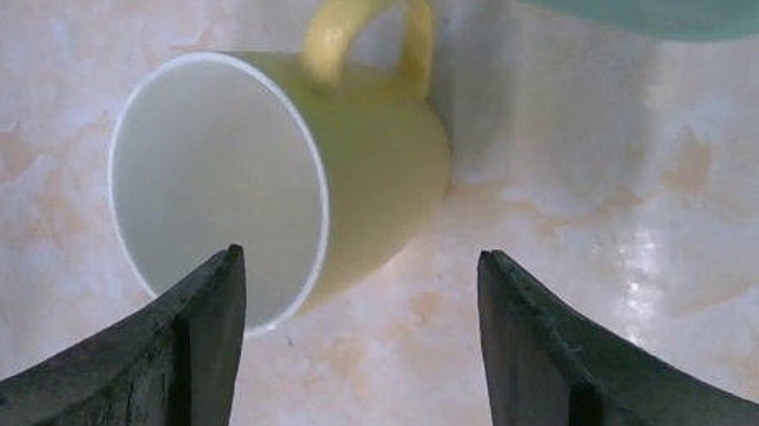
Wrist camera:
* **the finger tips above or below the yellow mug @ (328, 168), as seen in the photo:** below
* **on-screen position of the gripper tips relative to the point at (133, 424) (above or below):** above
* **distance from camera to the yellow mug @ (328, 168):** 179 millimetres
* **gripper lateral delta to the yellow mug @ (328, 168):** left: 9 millimetres
